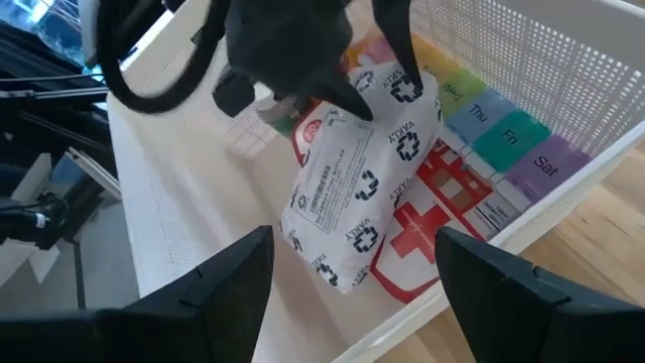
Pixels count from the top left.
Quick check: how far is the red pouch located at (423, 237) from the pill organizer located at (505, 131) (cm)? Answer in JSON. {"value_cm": 10.4}
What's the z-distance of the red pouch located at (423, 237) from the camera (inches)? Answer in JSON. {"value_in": 10.7}
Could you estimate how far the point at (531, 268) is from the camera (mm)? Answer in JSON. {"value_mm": 73}
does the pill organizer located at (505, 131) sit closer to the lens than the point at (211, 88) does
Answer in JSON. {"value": true}
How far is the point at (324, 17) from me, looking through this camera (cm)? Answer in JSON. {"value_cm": 13.7}
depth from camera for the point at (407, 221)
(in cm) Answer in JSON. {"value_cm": 28.4}
